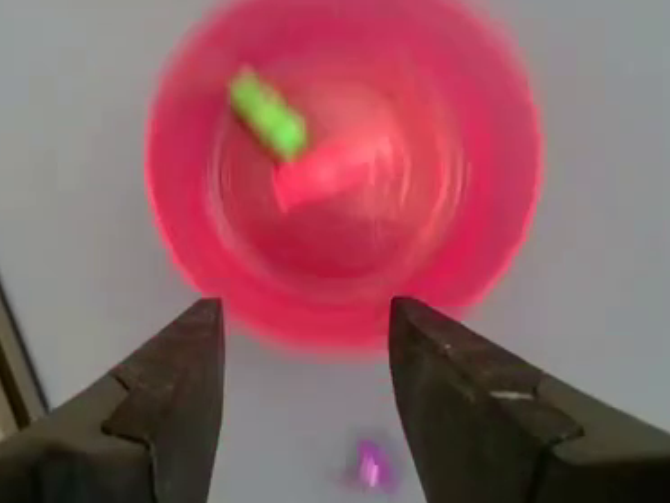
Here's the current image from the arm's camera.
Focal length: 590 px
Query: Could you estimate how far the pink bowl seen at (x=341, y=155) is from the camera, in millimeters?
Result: It's about 216 mm away.
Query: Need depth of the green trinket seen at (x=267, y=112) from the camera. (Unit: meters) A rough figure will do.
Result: That's 0.20 m.
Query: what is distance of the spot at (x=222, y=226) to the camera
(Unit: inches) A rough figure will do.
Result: That's 8 in.
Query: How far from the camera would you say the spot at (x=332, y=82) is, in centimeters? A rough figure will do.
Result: 22 cm from the camera.
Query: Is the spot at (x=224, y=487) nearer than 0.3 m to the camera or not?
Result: Yes
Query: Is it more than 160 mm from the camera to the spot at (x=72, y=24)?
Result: Yes
